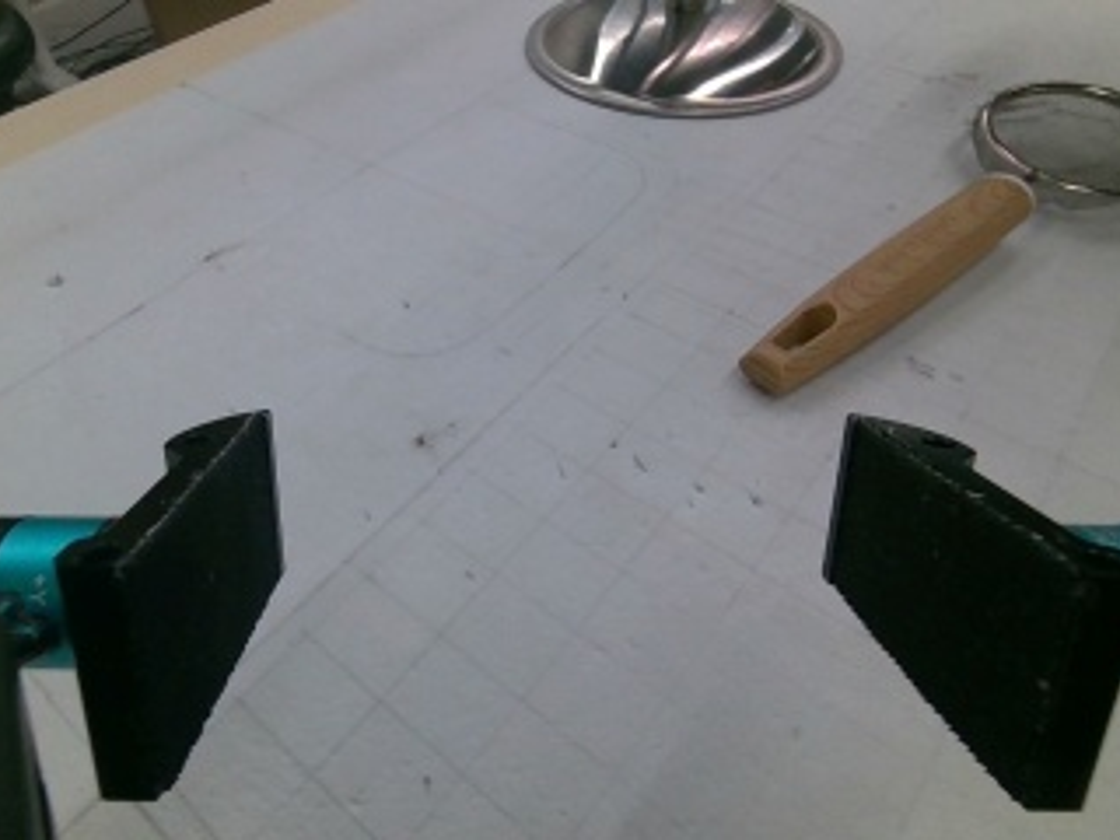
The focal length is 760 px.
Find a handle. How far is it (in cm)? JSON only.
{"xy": [918, 260], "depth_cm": 22.7}
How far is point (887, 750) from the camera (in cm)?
15.0
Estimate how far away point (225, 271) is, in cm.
26.8
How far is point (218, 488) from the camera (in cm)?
8.7
